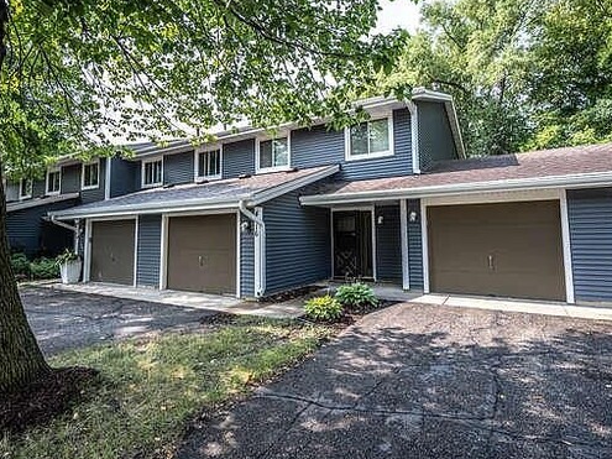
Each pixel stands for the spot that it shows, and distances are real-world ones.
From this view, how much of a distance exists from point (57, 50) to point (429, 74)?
695 inches

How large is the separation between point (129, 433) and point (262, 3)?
14.8 feet

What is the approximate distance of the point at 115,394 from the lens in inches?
139

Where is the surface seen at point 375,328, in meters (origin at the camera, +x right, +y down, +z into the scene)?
(1.15, 1.64, 5.73)

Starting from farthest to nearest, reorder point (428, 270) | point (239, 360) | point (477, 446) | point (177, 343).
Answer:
point (428, 270)
point (177, 343)
point (239, 360)
point (477, 446)

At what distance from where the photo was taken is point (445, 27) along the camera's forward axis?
2050 cm

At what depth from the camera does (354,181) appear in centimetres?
1040

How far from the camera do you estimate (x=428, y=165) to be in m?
10.6

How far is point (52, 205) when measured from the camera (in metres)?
15.8

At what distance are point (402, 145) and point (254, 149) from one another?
507cm

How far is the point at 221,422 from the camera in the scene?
3.02 m

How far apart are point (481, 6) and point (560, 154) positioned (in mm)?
14667

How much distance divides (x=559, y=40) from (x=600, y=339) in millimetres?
18869

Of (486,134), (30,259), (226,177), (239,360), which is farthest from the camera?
(486,134)

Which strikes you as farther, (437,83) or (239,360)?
(437,83)

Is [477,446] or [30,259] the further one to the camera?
[30,259]

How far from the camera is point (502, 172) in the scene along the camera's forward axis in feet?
26.1

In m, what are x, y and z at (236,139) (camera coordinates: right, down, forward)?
(-2.44, -3.20, 12.23)

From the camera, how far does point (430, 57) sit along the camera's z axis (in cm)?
1897

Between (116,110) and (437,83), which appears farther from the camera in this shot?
(437,83)

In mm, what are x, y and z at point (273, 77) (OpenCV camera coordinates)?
(-478, -2278, 5155)

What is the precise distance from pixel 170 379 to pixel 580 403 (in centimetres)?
412

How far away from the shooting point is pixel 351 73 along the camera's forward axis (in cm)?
435
